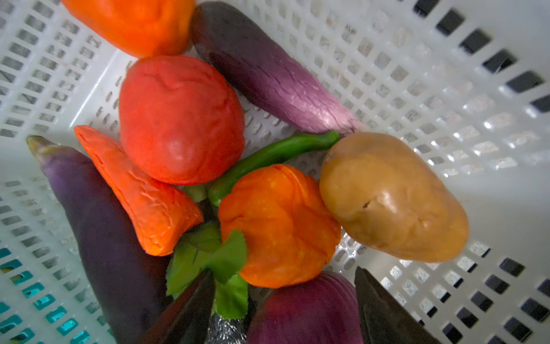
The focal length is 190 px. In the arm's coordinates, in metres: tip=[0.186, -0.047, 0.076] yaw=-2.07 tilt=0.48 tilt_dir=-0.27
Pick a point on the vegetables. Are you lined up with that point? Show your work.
Vegetables: pixel (181, 119)
Where the gripper would land: (281, 274)
Offset right in the picture ≈ -0.052 m
Offset up in the picture ≈ 0.074 m
Picture right, in the arm's axes = (cos(yaw), sin(yaw)) = (cos(-2.07), sin(-2.07)) = (-0.479, -0.878)
Picture up, in the arm's axes = (-sin(yaw), cos(yaw)) = (0.878, -0.479)
Move = offset right × picture right + offset up × picture up = -0.052 × (-0.479, -0.878) + 0.074 × (0.878, -0.479) = (0.090, 0.010) m
New position = tip + move = (0.186, -0.047) + (0.090, 0.010) = (0.276, -0.037) m
Length of the move = √(0.090² + 0.010²) = 0.091 m
Lined up (within 0.02 m)? 0.091 ≥ 0.02, so no
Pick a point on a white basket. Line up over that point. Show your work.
White basket: pixel (446, 89)
Where the gripper would land: (281, 274)
Offset right in the picture ≈ 0.075 m
Offset up in the picture ≈ 0.084 m
Picture right, in the arm's axes = (cos(yaw), sin(yaw)) = (cos(-2.07), sin(-2.07)) = (-0.479, -0.878)
Picture up, in the arm's axes = (-sin(yaw), cos(yaw)) = (0.878, -0.479)
Move = offset right × picture right + offset up × picture up = 0.075 × (-0.479, -0.878) + 0.084 × (0.878, -0.479) = (0.038, -0.106) m
New position = tip + move = (0.186, -0.047) + (0.038, -0.106) = (0.224, -0.153) m
Length of the move = √(0.038² + (-0.106)²) = 0.113 m
Already lined up (within 0.02 m)? 0.113 ≥ 0.02, so no
